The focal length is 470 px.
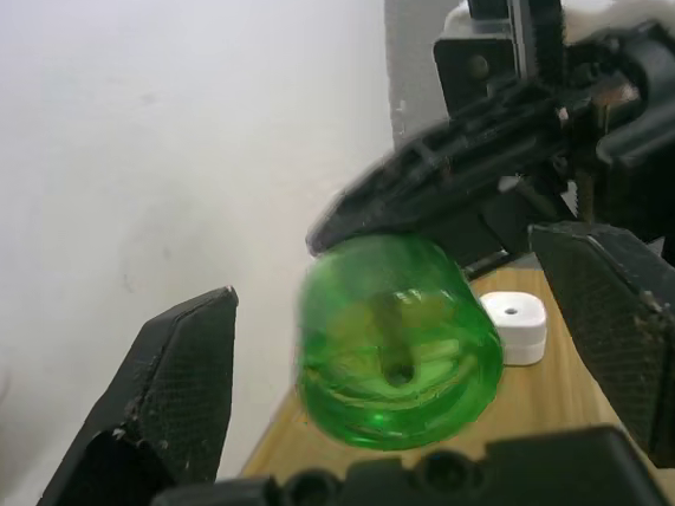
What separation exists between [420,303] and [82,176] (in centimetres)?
19.1

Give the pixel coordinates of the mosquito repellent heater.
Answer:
(512, 326)

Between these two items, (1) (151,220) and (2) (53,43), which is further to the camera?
(1) (151,220)

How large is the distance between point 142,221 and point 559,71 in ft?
0.744

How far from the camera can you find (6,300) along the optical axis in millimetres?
193

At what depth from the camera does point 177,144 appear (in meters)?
0.285

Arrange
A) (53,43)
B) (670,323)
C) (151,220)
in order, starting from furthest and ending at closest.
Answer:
(151,220) > (53,43) > (670,323)

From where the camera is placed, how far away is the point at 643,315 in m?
0.066

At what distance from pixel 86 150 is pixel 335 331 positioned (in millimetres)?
181

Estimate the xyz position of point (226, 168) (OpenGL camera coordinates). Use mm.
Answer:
(-81, 62, -340)

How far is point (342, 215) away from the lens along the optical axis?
0.124m

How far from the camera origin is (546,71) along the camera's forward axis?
111 mm

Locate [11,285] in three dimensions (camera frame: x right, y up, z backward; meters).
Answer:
(-0.136, -0.014, -0.194)

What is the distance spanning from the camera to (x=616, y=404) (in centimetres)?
7.8

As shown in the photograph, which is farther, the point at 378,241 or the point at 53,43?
the point at 53,43

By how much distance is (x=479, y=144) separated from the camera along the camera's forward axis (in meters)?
0.110

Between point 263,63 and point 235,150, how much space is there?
7.8 cm

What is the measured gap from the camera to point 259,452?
347 mm
